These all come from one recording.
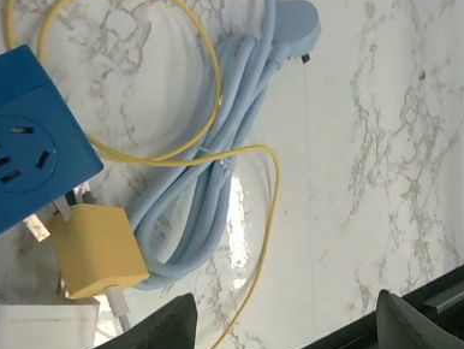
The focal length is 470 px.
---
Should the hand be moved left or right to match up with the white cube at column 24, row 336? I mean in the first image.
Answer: Left.
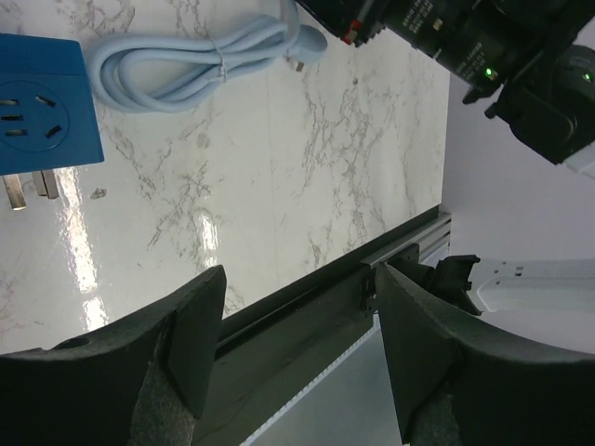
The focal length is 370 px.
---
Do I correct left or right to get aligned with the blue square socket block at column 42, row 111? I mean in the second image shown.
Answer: Left.
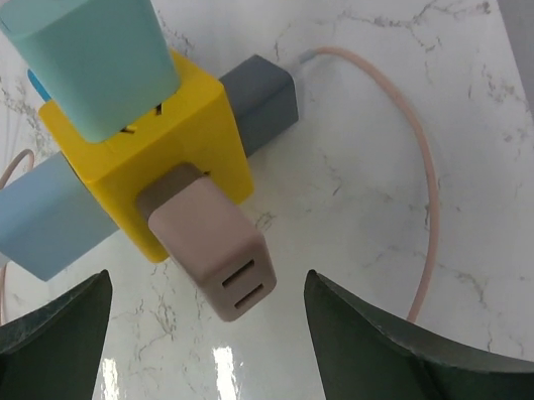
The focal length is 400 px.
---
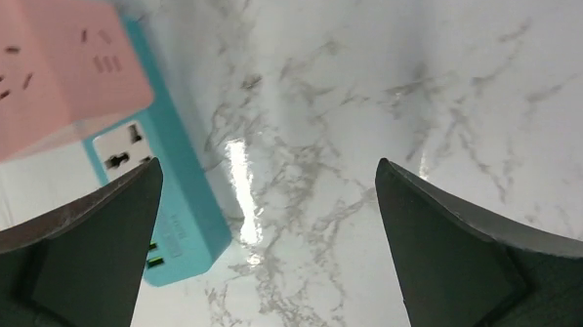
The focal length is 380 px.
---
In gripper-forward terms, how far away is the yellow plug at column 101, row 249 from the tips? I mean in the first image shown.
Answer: 6.8 cm.
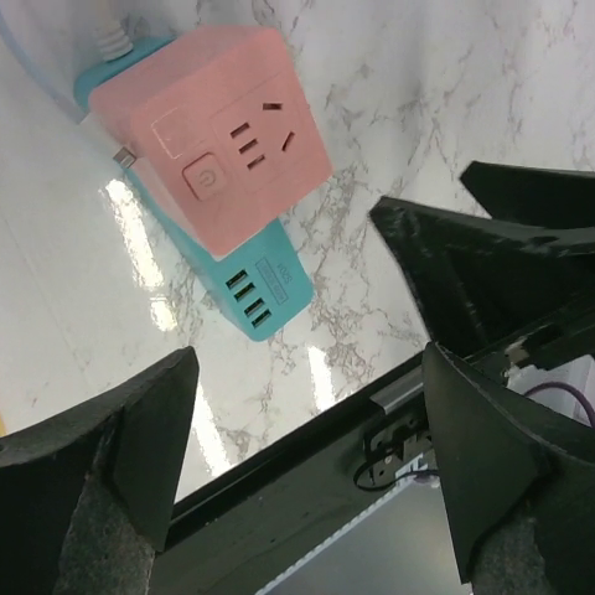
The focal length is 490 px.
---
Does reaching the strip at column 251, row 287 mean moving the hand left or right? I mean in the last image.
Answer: Left.
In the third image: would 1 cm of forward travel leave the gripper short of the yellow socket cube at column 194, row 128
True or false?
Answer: True.
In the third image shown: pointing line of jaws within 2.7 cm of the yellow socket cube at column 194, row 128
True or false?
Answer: False.
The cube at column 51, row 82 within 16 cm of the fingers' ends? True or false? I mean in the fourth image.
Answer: True.
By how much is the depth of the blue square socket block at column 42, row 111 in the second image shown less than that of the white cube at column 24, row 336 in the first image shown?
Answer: 6.7 cm.
